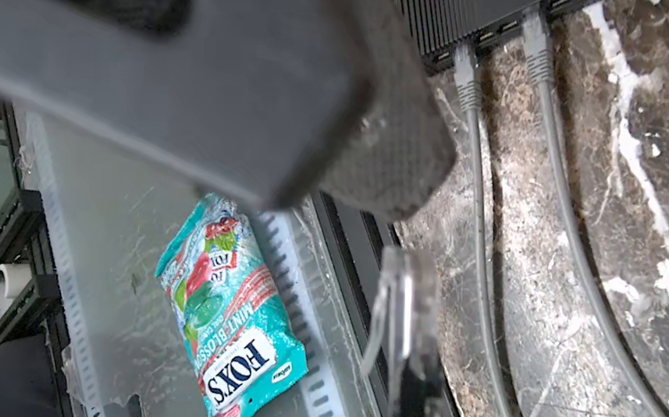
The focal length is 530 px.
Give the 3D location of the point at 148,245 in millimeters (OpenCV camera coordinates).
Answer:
(-181, 38, 566)

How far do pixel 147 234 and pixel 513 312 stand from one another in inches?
15.94

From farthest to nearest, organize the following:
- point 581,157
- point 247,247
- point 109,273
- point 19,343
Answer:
point 19,343 → point 109,273 → point 247,247 → point 581,157

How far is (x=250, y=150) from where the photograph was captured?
5.1cm

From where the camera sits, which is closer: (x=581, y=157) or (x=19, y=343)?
(x=581, y=157)

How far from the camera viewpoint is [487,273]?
29.9 cm

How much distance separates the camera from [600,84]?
26.2 cm

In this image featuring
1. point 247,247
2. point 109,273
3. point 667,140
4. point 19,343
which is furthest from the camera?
point 19,343

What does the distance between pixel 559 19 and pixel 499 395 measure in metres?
0.20

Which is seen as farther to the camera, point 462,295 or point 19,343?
point 19,343

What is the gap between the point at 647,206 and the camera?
0.24 metres

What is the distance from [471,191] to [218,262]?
0.695 feet

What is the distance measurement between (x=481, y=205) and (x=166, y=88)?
0.26 metres

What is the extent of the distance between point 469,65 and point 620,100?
0.08 meters

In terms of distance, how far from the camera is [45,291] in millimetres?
723

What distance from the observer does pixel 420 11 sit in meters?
0.32

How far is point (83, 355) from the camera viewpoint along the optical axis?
2.191 feet

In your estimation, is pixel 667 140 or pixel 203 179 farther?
pixel 667 140

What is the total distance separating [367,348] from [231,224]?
14.7 cm

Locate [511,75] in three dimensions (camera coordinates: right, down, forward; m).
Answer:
(0.103, -0.070, 0.298)

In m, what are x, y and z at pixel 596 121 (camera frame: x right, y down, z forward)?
(0.138, -0.043, 0.262)

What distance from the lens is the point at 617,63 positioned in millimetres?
256

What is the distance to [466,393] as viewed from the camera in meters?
0.30
